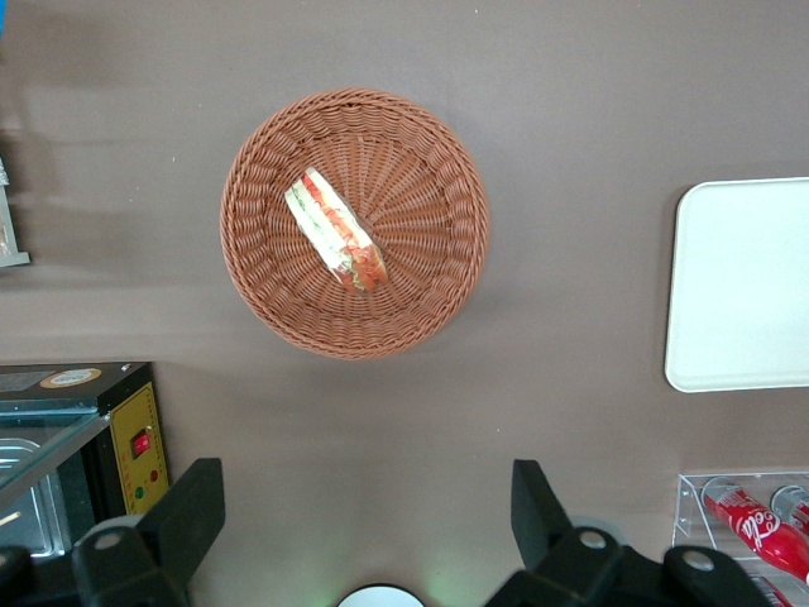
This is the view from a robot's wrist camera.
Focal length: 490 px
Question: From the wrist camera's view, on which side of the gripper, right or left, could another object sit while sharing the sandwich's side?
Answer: left

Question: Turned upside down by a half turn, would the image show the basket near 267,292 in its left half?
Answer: no

